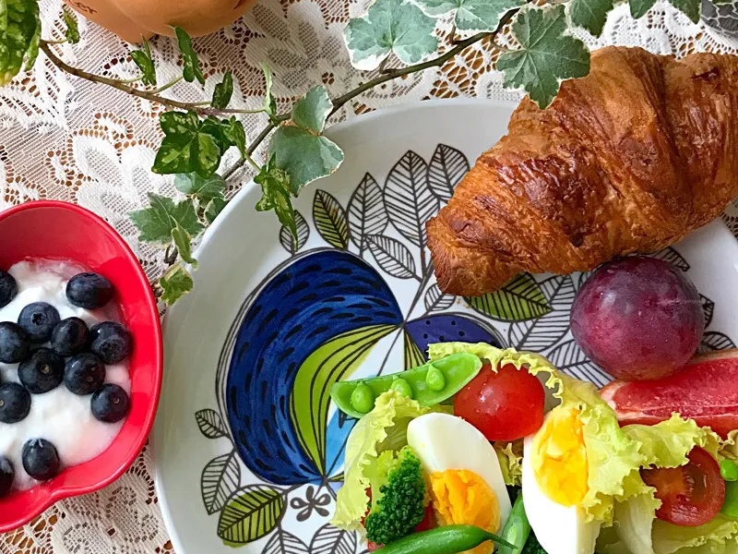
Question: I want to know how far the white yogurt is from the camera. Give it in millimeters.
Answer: approx. 516 mm

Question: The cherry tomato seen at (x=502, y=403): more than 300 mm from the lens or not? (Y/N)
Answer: Y

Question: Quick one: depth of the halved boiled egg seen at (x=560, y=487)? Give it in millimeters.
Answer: approx. 495 mm

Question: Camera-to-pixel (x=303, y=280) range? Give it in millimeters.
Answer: approx. 544 mm

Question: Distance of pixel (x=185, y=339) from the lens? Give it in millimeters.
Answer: approx. 533 mm

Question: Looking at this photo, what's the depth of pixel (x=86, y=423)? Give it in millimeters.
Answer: approx. 516 mm

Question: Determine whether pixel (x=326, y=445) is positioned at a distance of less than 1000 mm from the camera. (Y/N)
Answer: Y

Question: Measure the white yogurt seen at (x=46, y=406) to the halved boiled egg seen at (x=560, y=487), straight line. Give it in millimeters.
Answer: approx. 186 mm

